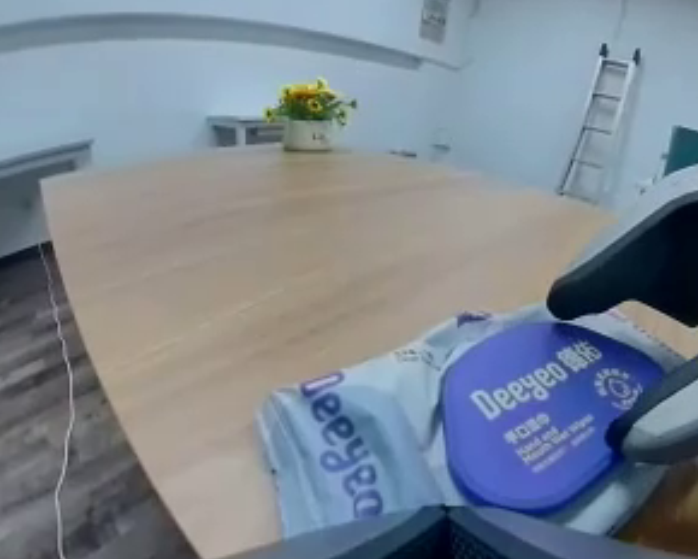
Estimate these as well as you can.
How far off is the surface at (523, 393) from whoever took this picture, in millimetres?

Roughly 113 mm.

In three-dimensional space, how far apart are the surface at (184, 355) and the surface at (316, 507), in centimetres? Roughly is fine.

12 cm

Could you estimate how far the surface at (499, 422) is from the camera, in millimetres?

Somewhere near 107 mm.

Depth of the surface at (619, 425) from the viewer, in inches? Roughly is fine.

The depth is 3 in.

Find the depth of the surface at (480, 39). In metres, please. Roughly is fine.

The surface at (480, 39) sits about 3.81 m away.

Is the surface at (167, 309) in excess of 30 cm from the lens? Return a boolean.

False

